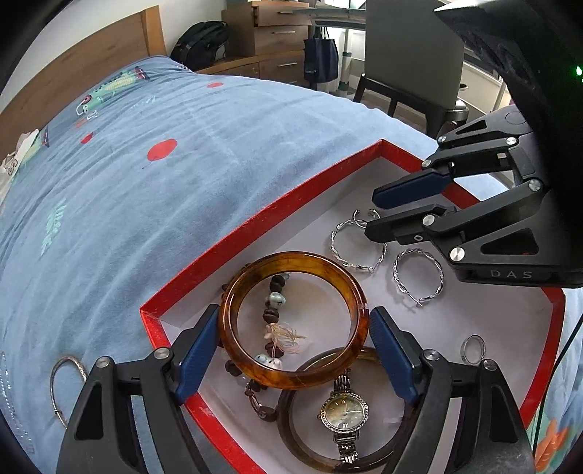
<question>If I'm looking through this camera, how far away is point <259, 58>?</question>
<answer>103.5 centimetres from the camera.</answer>
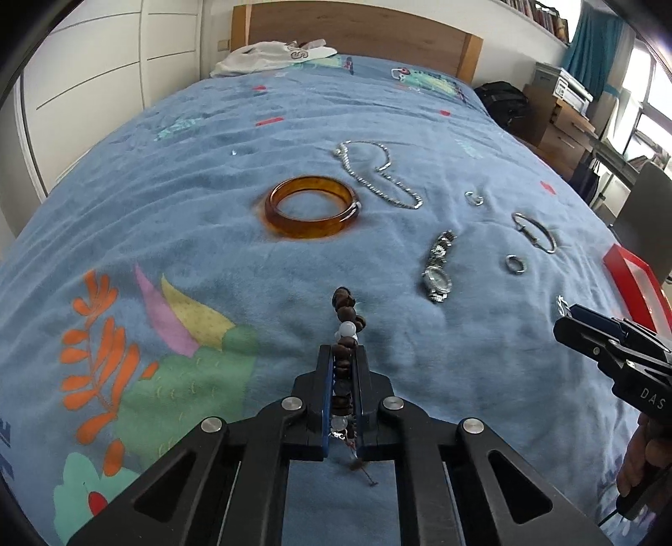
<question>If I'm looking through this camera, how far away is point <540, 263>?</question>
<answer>20.5 centimetres from the camera.</answer>
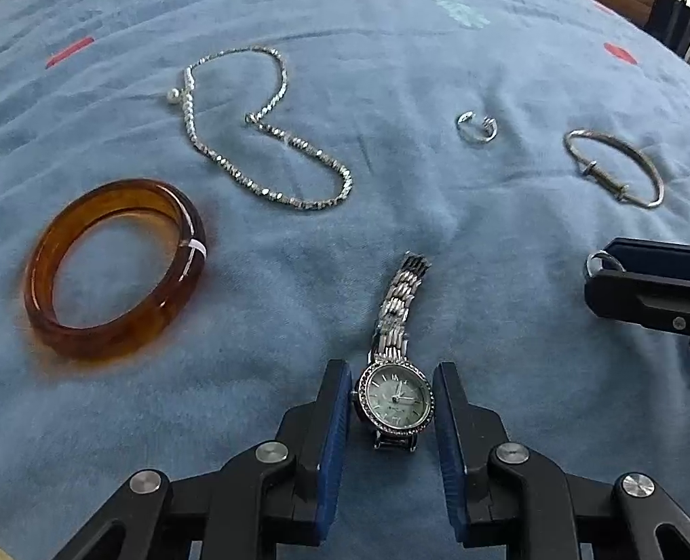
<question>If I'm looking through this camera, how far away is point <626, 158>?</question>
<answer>20.9 centimetres from the camera.</answer>
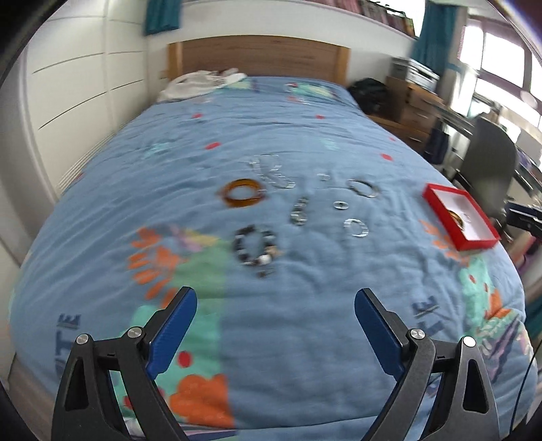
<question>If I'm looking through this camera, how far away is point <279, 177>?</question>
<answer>42.9 centimetres from the camera.</answer>
